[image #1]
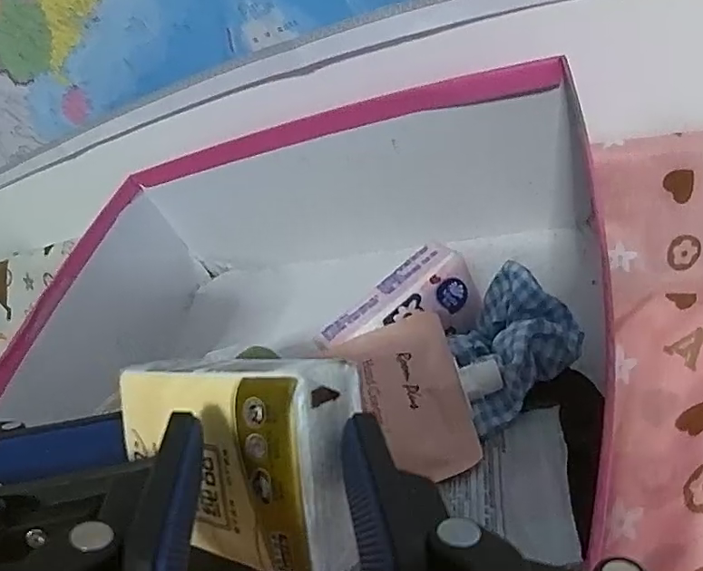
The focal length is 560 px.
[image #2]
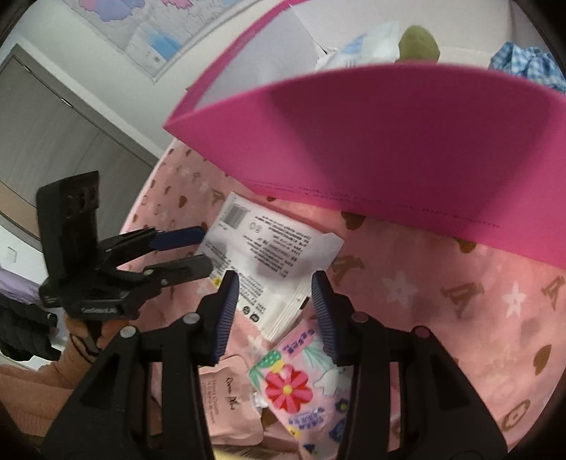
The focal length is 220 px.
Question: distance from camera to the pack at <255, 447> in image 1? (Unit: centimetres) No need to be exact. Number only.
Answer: 12

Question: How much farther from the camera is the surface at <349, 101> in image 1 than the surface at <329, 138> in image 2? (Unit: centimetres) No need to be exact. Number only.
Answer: 26

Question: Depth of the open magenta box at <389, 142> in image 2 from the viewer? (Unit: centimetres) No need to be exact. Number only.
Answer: 6

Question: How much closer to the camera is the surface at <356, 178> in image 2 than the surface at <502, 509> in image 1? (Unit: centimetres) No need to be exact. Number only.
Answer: 7

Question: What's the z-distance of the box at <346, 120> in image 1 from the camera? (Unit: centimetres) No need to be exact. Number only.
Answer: 29

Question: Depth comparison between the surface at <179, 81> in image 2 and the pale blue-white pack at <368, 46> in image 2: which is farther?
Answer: surface at <179, 81> in image 2

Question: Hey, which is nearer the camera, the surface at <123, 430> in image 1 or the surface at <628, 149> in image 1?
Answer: surface at <123, 430> in image 1

